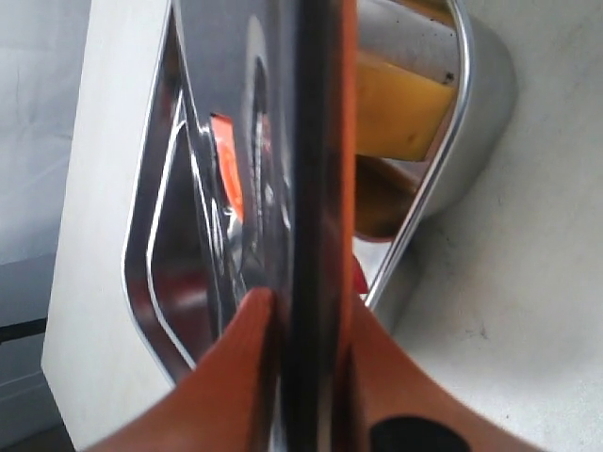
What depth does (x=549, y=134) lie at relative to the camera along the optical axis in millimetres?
149

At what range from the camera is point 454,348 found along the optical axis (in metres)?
0.182

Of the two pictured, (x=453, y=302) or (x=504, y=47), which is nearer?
(x=504, y=47)

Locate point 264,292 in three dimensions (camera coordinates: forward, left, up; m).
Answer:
(0.110, 0.009, -0.021)

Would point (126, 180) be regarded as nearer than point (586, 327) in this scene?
No

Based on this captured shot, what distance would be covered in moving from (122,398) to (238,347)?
0.386 meters

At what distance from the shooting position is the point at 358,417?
0.073 meters

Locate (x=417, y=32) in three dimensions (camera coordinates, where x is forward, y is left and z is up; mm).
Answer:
(174, -44, 64)

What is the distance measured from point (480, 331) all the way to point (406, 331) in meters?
0.033

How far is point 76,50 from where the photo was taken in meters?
0.512

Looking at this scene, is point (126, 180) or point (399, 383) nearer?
point (399, 383)

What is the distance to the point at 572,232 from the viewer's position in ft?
0.487

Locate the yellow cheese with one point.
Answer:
(396,107)

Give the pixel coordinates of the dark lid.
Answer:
(316, 169)

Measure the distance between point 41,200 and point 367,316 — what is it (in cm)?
61.3

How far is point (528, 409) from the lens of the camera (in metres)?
0.165

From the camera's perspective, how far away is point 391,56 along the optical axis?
184 mm

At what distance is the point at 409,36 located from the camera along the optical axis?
0.580ft

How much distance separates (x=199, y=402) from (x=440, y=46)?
5.77 inches
